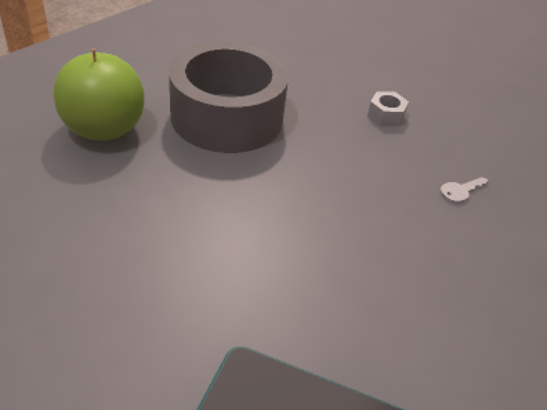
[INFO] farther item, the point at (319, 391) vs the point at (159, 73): point at (159, 73)
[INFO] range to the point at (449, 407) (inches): 15
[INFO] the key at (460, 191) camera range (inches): 21
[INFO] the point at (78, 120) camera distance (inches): 20
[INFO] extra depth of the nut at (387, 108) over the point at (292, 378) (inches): 8
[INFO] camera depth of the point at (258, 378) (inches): 15
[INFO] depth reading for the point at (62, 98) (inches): 19
